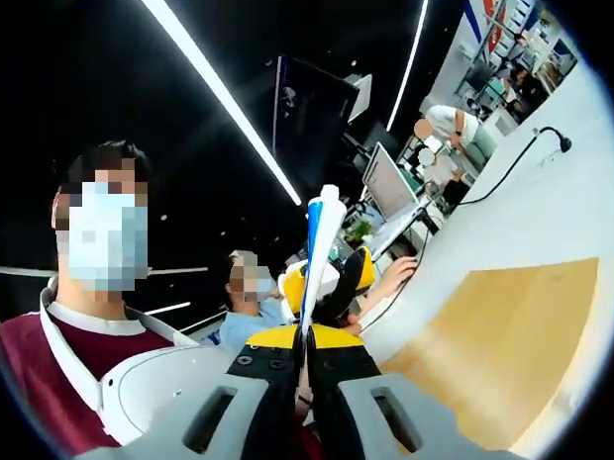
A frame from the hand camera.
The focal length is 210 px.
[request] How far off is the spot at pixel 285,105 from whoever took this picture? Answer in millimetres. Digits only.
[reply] 765
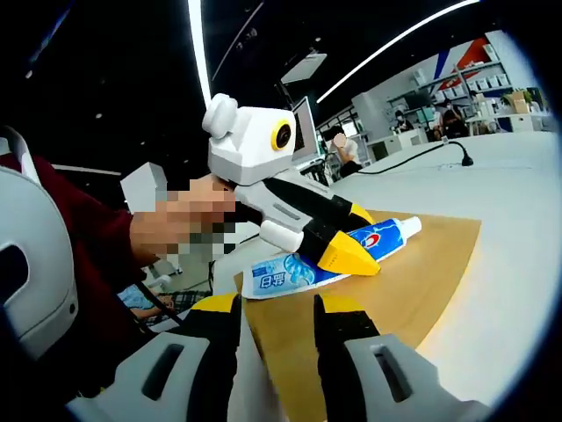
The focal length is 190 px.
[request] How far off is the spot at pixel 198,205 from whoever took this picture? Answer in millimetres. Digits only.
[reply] 162
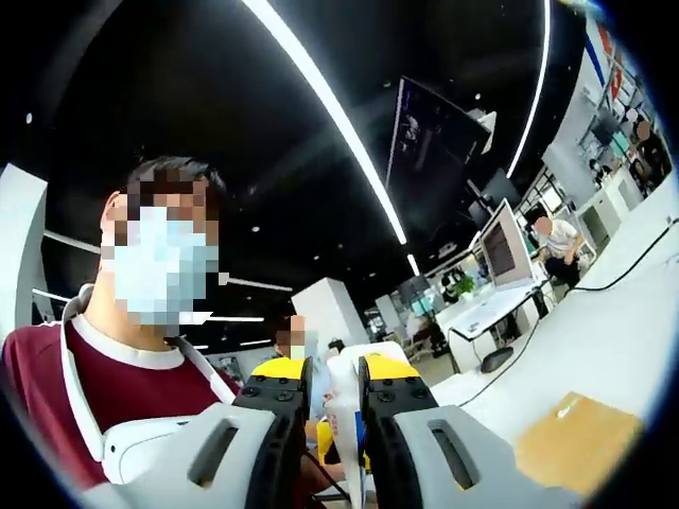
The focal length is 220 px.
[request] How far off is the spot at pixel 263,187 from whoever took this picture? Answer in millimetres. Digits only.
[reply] 2572
